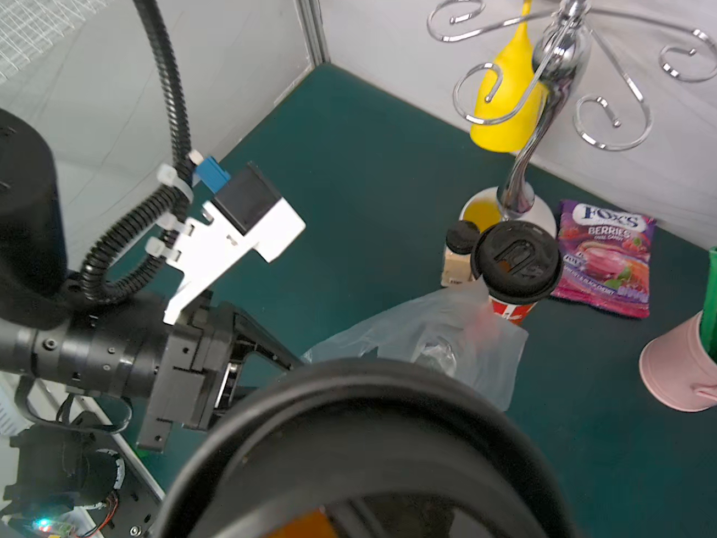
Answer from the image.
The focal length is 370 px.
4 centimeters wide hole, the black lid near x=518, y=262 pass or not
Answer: No
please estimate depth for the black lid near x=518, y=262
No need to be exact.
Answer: Depth: 37 centimeters.
